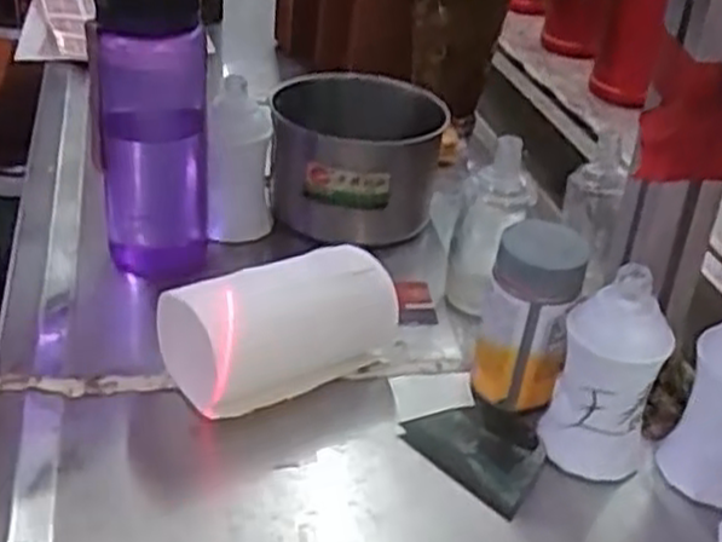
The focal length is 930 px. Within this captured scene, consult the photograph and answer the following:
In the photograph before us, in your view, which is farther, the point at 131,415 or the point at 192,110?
the point at 192,110

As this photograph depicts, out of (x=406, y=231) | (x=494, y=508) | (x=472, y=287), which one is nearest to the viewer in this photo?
(x=494, y=508)

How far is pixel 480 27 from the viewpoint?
84.1 centimetres

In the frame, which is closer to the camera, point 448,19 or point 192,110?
point 192,110

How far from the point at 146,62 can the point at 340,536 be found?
1.064 feet

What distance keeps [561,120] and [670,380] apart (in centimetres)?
44.4

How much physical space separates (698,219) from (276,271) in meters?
0.250

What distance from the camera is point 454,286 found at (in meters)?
0.658

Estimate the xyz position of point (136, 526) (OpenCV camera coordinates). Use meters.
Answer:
(-0.112, 0.128, 0.464)

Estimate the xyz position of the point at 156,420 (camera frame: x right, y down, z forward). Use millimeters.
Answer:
(-116, 85, 527)

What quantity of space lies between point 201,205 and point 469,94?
14.00 inches

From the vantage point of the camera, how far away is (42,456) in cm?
50.4

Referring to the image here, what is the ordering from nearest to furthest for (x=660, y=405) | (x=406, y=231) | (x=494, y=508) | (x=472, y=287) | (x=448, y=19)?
1. (x=494, y=508)
2. (x=660, y=405)
3. (x=472, y=287)
4. (x=406, y=231)
5. (x=448, y=19)

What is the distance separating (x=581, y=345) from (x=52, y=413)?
0.294m

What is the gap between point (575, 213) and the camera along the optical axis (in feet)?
2.091

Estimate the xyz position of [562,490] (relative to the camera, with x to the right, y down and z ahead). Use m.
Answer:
(0.112, 0.122, 0.516)

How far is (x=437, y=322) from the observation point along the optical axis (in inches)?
25.31

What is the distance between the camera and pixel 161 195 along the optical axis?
642mm

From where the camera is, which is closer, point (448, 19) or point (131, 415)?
point (131, 415)

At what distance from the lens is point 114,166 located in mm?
613

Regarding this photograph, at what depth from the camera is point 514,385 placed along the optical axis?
0.549m

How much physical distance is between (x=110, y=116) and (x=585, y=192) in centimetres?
33.5

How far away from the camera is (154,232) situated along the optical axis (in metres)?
0.660
